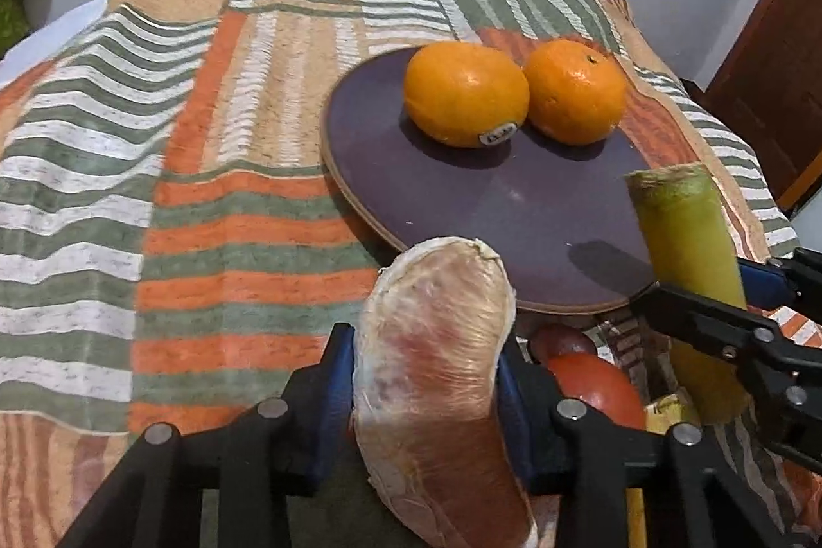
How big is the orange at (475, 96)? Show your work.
True size ≈ 5.9 cm
Edges: (403, 87), (528, 103)
Size in pixels = √((528 - 403)² + (103 - 87)²) = 126 px
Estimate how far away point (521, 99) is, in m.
0.175
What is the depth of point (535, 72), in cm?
20.4
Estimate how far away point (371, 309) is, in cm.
10.7
